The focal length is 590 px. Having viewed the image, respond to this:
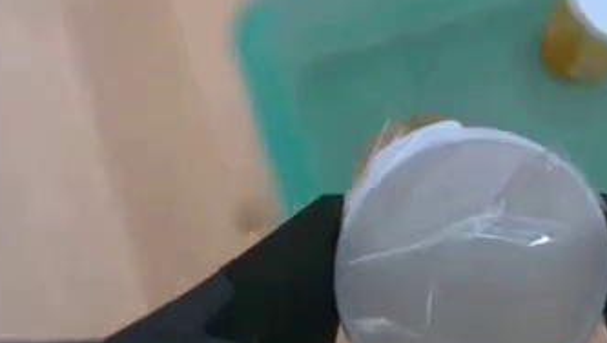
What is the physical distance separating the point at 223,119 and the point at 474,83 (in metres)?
0.119

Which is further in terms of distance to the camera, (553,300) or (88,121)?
(88,121)

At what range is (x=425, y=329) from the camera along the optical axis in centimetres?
9.2

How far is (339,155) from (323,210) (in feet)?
0.553

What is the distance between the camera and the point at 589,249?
8.8 centimetres

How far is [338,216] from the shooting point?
0.103 meters

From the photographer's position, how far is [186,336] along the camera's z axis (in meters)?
0.065

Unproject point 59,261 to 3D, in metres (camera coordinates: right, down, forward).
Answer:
(-0.105, 0.039, 0.283)

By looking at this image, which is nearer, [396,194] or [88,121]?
[396,194]

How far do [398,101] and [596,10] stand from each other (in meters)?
0.101

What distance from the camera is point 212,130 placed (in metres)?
0.283

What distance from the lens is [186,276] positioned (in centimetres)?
27.4

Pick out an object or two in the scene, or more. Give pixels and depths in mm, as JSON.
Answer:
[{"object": "green bin", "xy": [372, 64], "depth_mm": 277}]

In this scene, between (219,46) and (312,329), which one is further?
(219,46)

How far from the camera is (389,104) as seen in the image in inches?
10.73

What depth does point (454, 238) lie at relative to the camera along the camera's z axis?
3.54 inches

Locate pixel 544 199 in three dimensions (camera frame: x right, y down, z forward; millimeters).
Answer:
(38, 5, 89)
